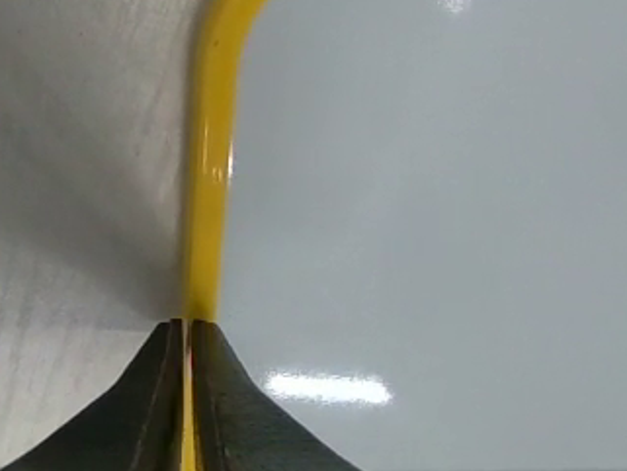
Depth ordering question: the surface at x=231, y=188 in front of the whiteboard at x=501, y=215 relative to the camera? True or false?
True
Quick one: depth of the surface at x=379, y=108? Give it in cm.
14.5 cm
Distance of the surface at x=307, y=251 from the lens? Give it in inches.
6.2 in
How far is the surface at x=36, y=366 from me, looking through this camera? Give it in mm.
146 mm
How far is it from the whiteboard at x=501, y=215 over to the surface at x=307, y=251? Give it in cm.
4.4 cm
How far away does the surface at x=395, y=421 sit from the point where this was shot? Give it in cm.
20.2 cm
